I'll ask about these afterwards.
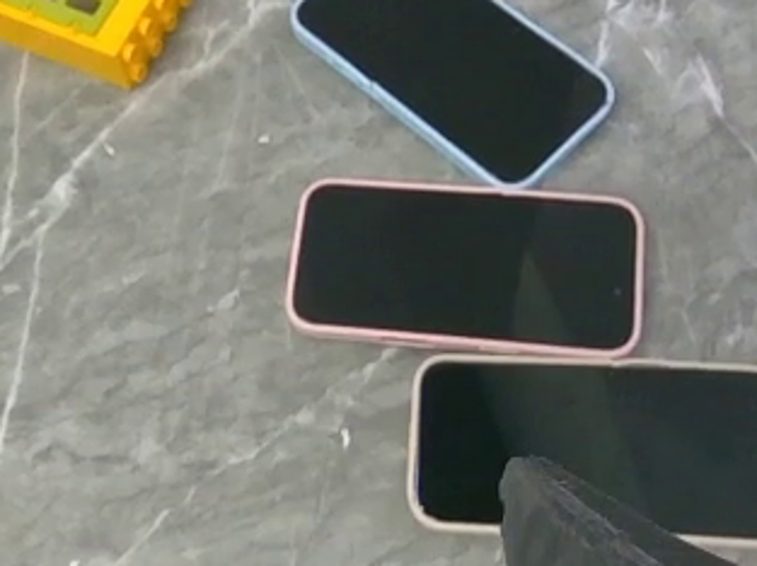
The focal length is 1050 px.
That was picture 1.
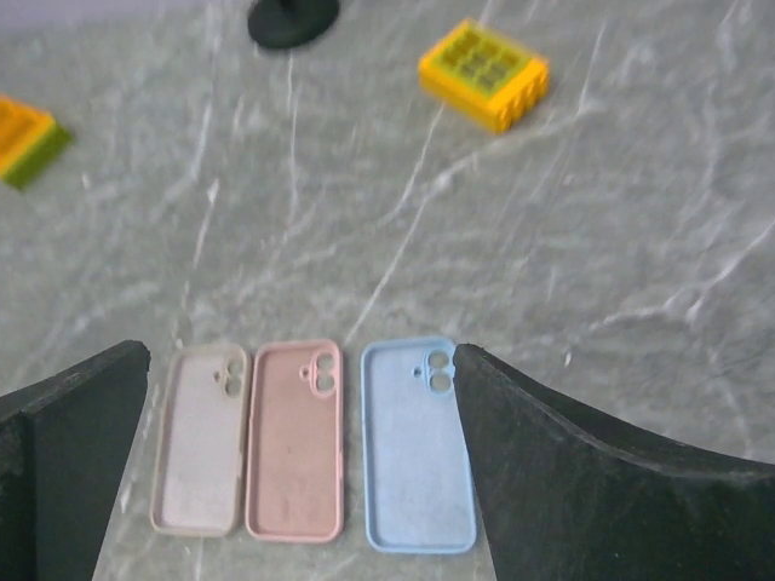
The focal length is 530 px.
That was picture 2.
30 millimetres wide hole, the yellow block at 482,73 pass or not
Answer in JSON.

{"result": false}

